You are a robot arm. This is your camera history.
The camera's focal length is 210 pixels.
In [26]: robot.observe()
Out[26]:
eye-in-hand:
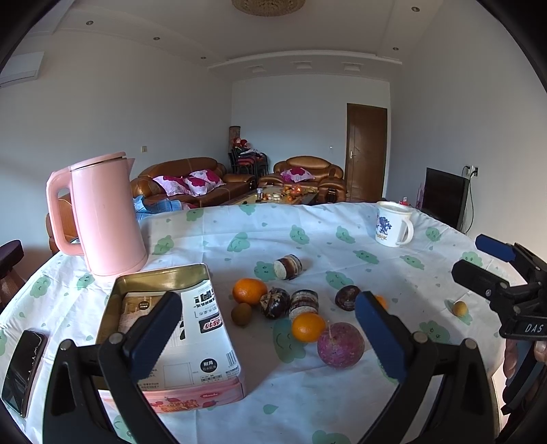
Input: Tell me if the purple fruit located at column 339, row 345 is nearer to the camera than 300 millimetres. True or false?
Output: true
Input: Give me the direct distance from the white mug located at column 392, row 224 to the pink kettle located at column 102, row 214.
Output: approximately 604 millimetres
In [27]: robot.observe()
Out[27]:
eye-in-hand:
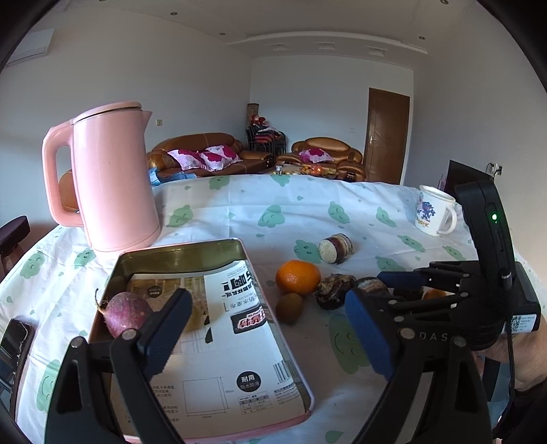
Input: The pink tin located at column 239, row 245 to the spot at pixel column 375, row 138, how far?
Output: approximately 4400 millimetres
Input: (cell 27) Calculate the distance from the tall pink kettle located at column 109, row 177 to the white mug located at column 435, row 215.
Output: approximately 602 millimetres
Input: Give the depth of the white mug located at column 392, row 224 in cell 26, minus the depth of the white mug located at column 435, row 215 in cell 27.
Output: 83 millimetres
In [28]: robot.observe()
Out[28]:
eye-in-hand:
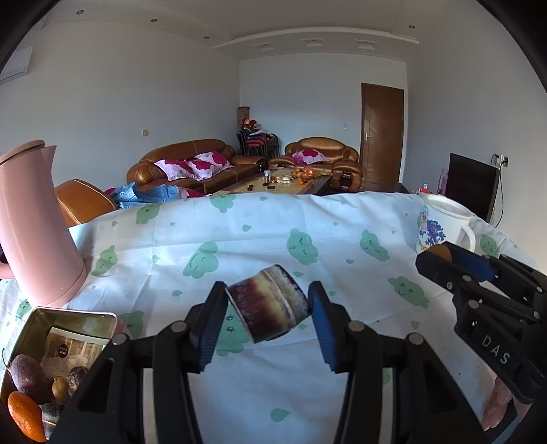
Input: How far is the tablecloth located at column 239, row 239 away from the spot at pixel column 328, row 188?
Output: approximately 2064 millimetres
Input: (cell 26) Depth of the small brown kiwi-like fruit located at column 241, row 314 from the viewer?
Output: approximately 245 millimetres
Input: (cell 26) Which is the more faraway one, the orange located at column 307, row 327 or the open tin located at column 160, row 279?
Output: the open tin
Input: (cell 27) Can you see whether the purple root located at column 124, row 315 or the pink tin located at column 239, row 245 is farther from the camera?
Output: the pink tin
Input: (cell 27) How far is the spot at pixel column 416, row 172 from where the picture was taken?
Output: approximately 2945 millimetres
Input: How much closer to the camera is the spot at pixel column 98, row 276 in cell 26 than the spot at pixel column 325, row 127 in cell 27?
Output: 3473 millimetres
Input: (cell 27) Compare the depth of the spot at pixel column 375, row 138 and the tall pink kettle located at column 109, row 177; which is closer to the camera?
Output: the tall pink kettle located at column 109, row 177
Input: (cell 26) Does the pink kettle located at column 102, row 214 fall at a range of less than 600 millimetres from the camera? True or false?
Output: true
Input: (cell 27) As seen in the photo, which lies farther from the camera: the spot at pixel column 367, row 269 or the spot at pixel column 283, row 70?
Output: the spot at pixel column 283, row 70
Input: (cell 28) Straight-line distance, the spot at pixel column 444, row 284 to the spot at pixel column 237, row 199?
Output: approximately 301 millimetres
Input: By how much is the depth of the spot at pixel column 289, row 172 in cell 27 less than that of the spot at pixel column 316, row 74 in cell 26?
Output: 1326 millimetres
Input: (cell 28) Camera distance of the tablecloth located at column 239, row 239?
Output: approximately 308 millimetres
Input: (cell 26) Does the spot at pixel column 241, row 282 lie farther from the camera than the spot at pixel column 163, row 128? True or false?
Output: false
